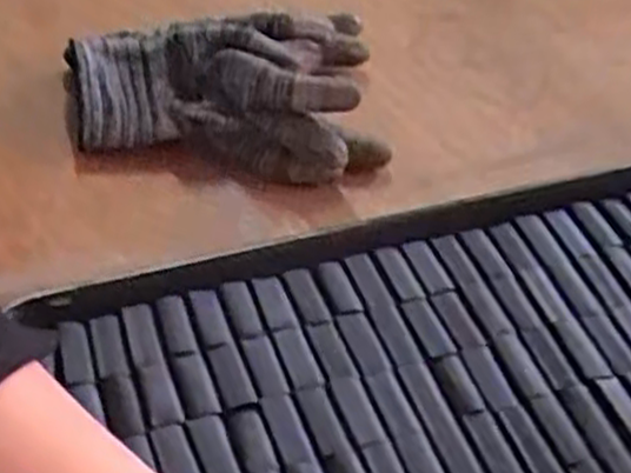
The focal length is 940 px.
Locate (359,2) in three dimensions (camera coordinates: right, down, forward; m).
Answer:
(0.032, -0.173, 0.702)

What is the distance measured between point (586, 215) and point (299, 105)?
154 mm

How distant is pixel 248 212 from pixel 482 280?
0.395ft

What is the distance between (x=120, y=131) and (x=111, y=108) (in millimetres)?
15

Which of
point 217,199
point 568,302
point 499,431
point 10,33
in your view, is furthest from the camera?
point 10,33

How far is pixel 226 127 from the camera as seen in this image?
0.497 m

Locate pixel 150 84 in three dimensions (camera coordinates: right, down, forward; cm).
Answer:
(-9.1, -8.4, 51.0)

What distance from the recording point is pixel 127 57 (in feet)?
1.688

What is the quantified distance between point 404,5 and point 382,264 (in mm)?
280

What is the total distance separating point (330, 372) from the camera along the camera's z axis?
0.395 m

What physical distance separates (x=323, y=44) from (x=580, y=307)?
21.4 cm

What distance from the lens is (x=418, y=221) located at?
46.2cm

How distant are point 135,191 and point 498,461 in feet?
0.721

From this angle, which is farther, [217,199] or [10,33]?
[10,33]

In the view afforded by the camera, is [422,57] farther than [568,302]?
Yes

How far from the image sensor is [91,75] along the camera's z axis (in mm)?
515

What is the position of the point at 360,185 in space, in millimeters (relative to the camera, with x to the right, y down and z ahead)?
(24, -27, 505)

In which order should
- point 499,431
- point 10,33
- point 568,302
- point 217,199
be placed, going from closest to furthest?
point 499,431 → point 568,302 → point 217,199 → point 10,33

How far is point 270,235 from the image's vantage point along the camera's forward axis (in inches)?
17.95

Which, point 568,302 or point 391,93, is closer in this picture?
point 568,302

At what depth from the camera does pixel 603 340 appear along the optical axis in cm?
42.6

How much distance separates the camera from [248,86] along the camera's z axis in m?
0.487

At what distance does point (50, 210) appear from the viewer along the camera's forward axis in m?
0.463
